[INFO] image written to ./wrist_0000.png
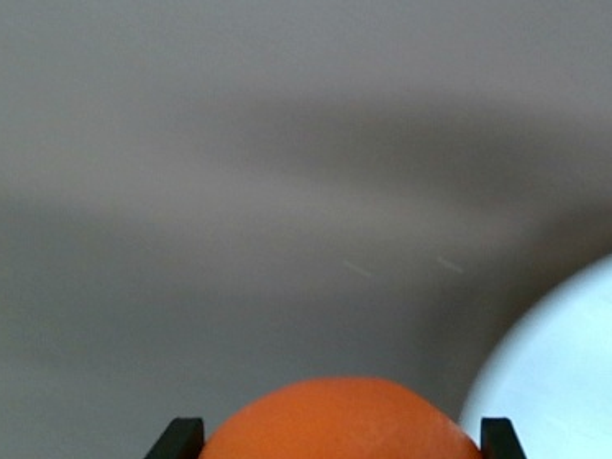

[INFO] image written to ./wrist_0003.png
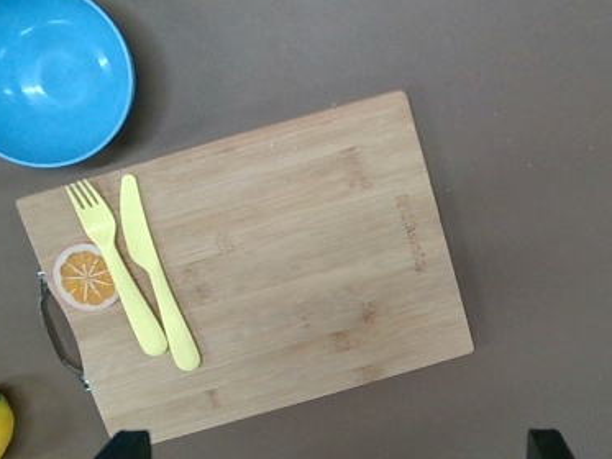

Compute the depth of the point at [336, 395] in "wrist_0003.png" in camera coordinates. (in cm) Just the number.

58.3

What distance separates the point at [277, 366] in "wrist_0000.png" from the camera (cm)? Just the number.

31.1

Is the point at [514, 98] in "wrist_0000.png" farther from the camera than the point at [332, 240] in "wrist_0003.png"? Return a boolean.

False

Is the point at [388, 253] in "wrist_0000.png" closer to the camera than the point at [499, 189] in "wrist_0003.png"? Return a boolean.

True

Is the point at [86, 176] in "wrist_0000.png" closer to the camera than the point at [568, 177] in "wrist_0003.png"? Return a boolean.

True

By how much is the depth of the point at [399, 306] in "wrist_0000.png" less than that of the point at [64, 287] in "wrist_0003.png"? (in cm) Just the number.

26.6

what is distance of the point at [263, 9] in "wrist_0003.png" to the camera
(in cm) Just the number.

51.5

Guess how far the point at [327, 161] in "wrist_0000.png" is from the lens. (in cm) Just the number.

26.8

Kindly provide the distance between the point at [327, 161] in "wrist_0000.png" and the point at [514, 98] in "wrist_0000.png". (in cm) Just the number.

8.1

